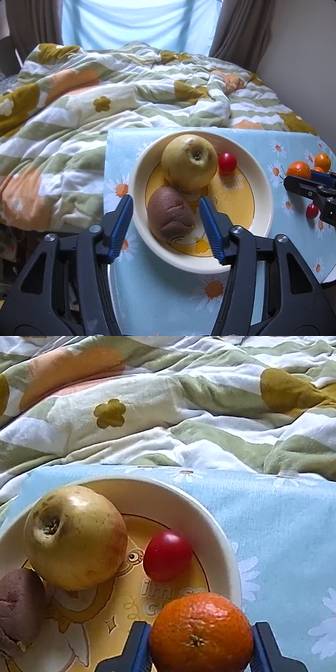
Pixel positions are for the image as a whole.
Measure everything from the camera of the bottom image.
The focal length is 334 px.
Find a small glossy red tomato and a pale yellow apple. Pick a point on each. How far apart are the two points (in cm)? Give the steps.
Small glossy red tomato: pixel (168, 554), depth ≈ 21.2 cm
Pale yellow apple: pixel (76, 544), depth ≈ 19.1 cm
Gap across the image ≈ 5.5 cm
Depth gap = 21.2 - 19.1 = 2.1 cm
Distance = √(gap across the image² + depth gap²) = √(5.5² + 2.1²) = 5.9 cm
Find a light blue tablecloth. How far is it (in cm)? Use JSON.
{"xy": [305, 526], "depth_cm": 24.4}
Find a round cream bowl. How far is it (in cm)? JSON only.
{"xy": [229, 558], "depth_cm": 19.7}
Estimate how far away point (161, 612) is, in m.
0.115
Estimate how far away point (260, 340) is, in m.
0.774
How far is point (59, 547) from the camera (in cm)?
18.9
